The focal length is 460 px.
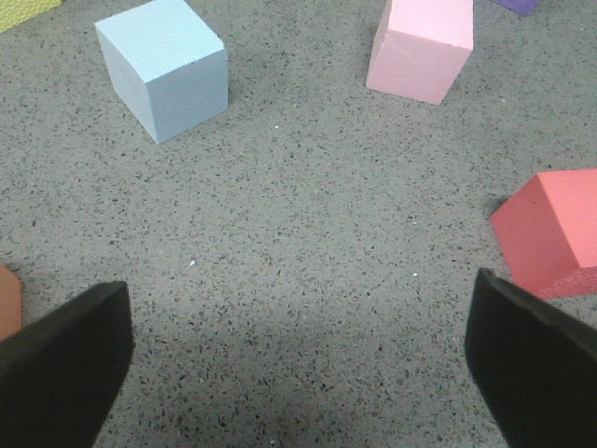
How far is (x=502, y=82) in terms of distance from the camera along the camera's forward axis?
1.306ft

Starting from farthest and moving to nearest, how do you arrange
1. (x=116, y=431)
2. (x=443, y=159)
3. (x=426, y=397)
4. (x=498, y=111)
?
(x=498, y=111)
(x=443, y=159)
(x=426, y=397)
(x=116, y=431)

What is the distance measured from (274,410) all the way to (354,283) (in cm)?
8.8

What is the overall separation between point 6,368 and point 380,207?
0.275 metres

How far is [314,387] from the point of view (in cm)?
25.6

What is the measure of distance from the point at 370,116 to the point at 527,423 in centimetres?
30.1

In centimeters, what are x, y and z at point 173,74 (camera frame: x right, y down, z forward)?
(-7.7, -7.8, 27.9)

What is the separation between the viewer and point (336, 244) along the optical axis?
301mm

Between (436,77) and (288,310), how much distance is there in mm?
209

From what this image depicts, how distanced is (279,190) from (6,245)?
0.169 metres

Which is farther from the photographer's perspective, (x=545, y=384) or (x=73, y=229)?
(x=73, y=229)

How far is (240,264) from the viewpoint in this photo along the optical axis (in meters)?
0.286

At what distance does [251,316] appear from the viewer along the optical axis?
270 millimetres

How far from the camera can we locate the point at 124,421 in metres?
0.236

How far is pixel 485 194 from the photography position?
1.105ft

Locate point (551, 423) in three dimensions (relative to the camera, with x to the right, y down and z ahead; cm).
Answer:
(4.0, 3.5, 7.3)

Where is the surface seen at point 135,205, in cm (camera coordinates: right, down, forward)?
(-10.5, 0.2, 29.6)

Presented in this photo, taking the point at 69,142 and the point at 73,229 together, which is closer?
the point at 73,229

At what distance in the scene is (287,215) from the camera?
0.307m

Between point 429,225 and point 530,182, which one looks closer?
point 530,182

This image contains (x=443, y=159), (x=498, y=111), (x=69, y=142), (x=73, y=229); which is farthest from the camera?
(x=498, y=111)

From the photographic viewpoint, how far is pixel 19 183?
0.961 ft

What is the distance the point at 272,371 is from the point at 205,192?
0.403 feet
